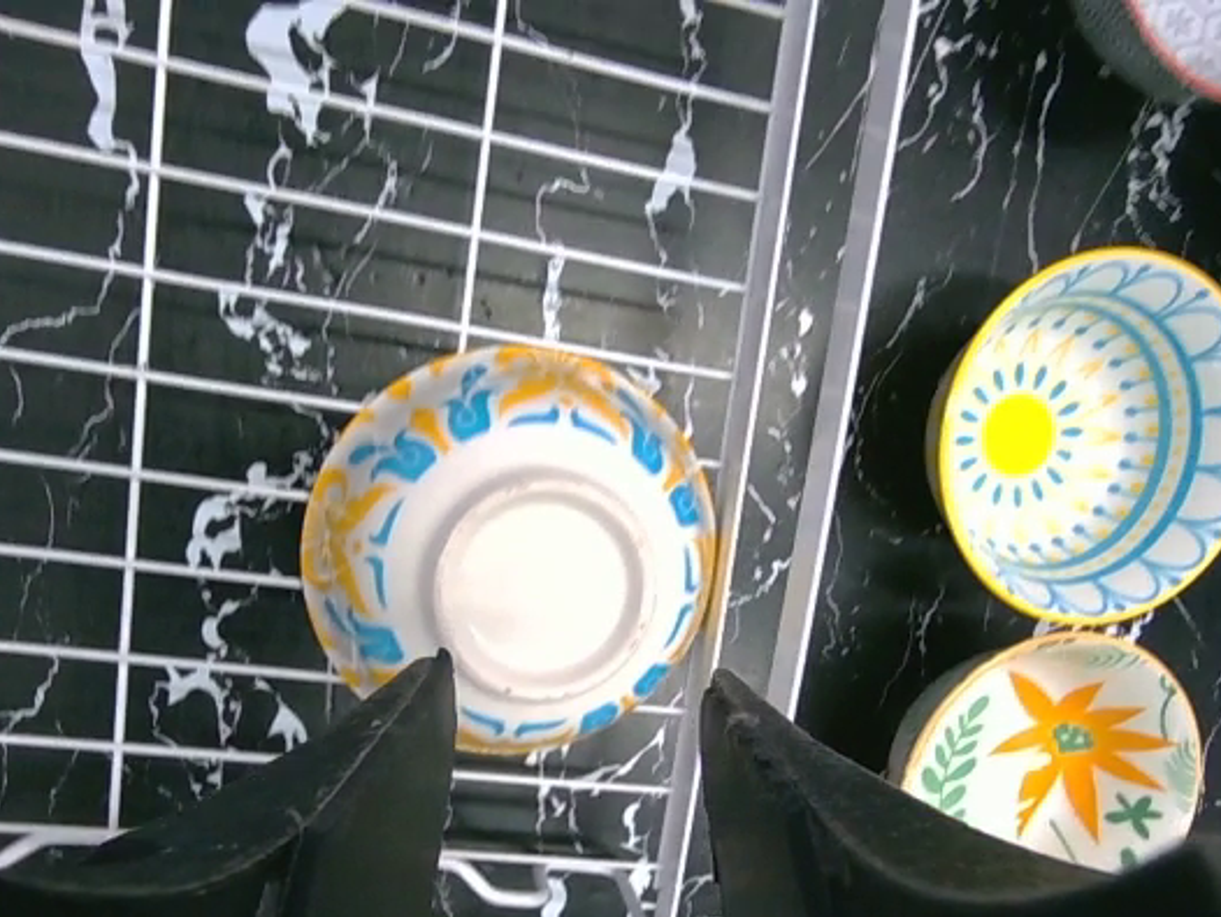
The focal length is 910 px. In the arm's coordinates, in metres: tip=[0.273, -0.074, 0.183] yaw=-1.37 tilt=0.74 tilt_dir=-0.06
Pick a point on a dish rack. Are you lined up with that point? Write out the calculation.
Dish rack: at (124, 45)
Going straight down, the gripper lands at: (511, 593)
Gap right in the picture ≈ -0.100 m
Gap up in the picture ≈ 0.152 m
Picture right, in the arm's axes = (cos(yaw), sin(yaw)) = (cos(-1.37), sin(-1.37)) = (0.199, -0.980)
Picture up, in the arm's axes = (-sin(yaw), cos(yaw)) = (0.980, 0.199)
Move = gap right × picture right + gap up × picture up = -0.100 × (0.199, -0.980) + 0.152 × (0.980, 0.199) = (0.129, 0.128) m
Target = tip + move = (0.273, -0.074) + (0.129, 0.128) = (0.402, 0.054) m
Distance to move = √(0.129² + 0.128²) = 0.182 m
Lined up (within 0.02 m)? 0.182 ≥ 0.02, so no
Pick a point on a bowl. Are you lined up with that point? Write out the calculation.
Bowl: at (511, 511)
Going straight down, the gripper lands at: (511, 593)
Gap right in the picture ≈ 0.000 m
Gap up in the picture ≈ 0.020 m
Picture right, in the arm's axes = (cos(yaw), sin(yaw)) = (cos(-1.37), sin(-1.37)) = (0.199, -0.980)
Picture up, in the arm's axes = (-sin(yaw), cos(yaw)) = (0.980, 0.199)
Move = gap right × picture right + gap up × picture up = 0.000 × (0.199, -0.980) + 0.020 × (0.980, 0.199) = (0.020, 0.004) m
Target = tip + move = (0.273, -0.074) + (0.020, 0.004) = (0.293, -0.070) m
Distance to move = √(0.020² + 0.004²) = 0.02040 m
Lined up (within 0.02 m)? 0.02040 ≥ 0.02, so no
